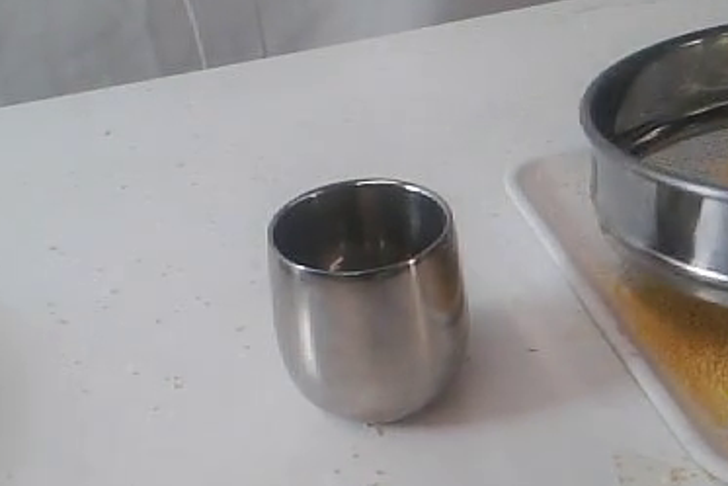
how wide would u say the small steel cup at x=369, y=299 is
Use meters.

Approximately 0.069 m.

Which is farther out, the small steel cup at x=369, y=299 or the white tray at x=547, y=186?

Farther: the white tray

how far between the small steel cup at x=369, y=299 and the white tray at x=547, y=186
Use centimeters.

About 22.0 cm.

